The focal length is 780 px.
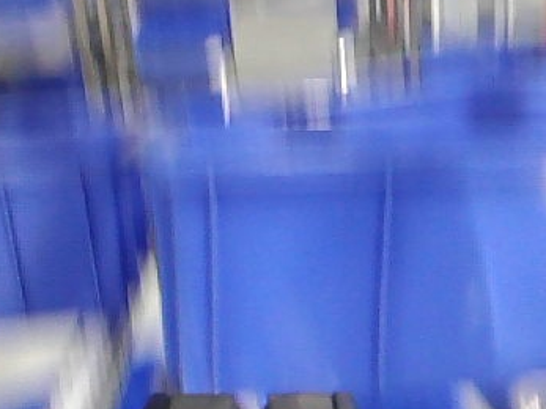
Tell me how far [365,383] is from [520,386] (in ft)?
0.324

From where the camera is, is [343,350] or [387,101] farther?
[387,101]

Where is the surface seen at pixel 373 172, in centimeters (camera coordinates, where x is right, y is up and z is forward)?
(5.8, 1.9, 45.2)

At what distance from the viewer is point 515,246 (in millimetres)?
493

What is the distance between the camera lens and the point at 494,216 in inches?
19.16

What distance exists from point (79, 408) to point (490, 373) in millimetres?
399

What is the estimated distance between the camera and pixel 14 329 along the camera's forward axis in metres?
0.666

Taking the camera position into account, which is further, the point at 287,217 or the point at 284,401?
the point at 287,217

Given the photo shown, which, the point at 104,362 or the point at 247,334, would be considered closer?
the point at 247,334

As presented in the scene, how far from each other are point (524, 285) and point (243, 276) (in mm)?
176

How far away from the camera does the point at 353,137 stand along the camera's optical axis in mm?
837

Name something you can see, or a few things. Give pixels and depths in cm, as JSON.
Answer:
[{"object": "blue bin wall", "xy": [383, 268], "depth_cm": 47.0}]

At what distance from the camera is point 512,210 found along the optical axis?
19.27 inches

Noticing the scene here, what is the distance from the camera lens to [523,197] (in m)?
0.488

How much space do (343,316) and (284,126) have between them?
362mm

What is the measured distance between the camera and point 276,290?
466 mm

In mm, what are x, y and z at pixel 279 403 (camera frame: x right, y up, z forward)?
(1, -27, 105)

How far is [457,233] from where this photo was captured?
47.6 cm
